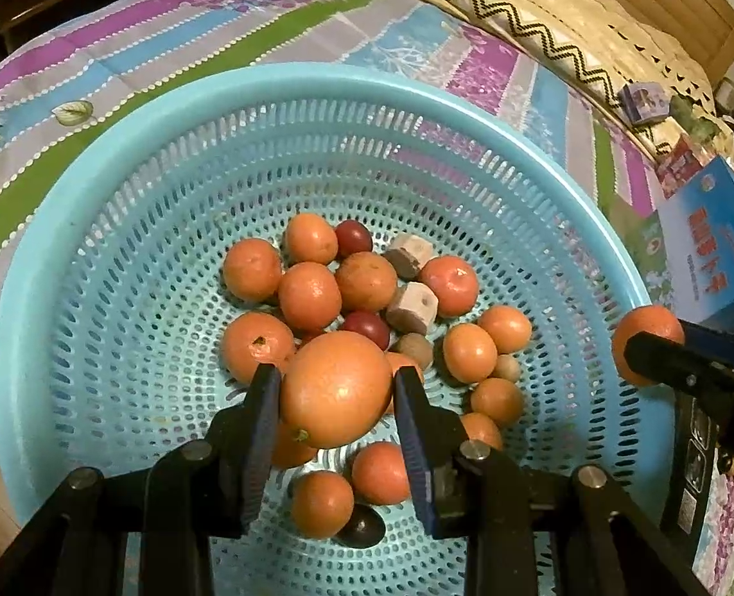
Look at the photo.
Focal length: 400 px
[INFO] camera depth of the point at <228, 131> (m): 0.20
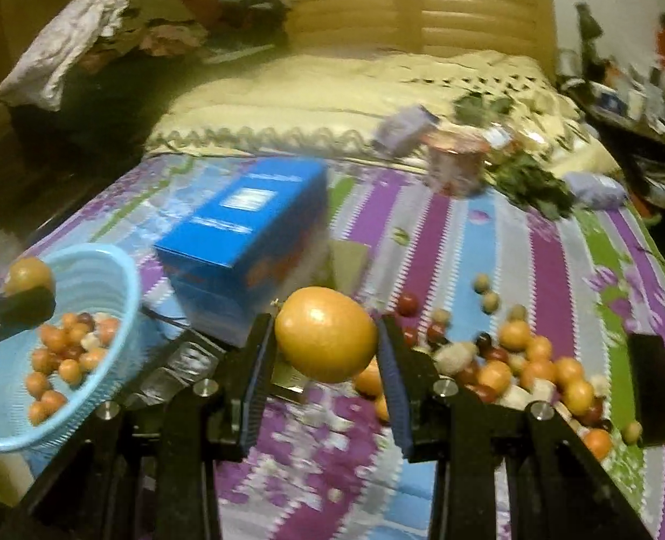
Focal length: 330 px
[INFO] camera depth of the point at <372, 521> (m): 0.23
